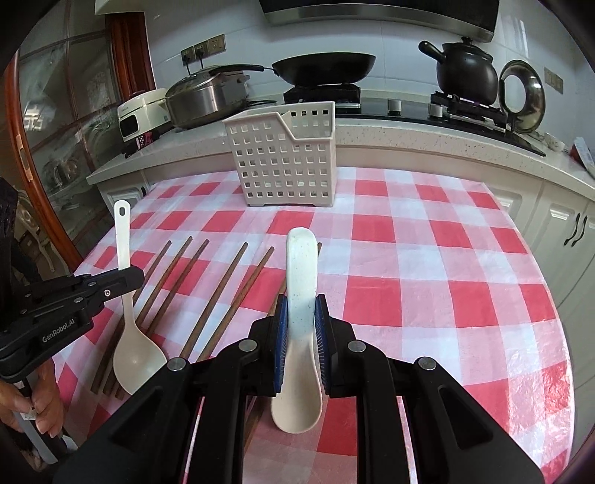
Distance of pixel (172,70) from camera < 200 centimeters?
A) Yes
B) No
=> A
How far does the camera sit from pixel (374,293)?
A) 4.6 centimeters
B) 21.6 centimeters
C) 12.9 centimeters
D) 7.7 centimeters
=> B
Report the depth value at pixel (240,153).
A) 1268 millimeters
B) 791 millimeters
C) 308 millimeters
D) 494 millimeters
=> C
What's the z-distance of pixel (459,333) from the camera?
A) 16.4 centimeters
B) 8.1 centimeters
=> A
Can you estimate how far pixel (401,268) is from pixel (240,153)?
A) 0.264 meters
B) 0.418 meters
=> A
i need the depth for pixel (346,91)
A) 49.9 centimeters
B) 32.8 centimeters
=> A
